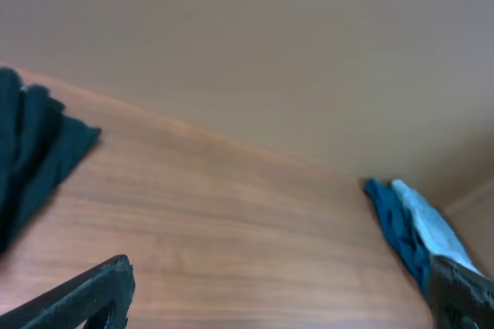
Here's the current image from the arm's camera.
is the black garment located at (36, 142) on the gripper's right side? no
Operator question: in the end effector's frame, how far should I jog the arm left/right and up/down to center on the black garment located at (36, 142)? left: 11.4 inches, down: 2.5 inches
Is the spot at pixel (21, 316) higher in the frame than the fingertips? no
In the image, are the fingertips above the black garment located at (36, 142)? no
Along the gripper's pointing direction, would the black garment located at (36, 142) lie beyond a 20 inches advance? no
